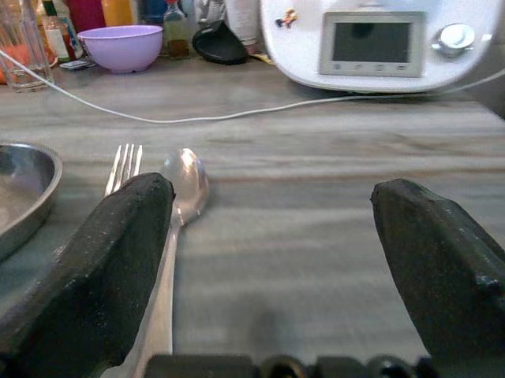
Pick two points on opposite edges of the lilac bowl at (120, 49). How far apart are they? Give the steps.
Actual size ≈ 11.7 cm
Edge pixels: (87, 49), (160, 49)
Size in the image = 160 − 87 = 73 px
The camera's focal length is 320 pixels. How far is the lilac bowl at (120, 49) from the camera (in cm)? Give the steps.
Distance = focal length × actual size ÷ size in the image = 320 × 11.7 ÷ 73 = 51.3 cm
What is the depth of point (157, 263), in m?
0.09
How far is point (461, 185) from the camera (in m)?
0.24
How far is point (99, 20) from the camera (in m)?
0.62
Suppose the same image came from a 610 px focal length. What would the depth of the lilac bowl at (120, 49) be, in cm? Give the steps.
Distance = focal length × actual size ÷ size in the image = 610 × 11.7 ÷ 73 = 97.8 cm
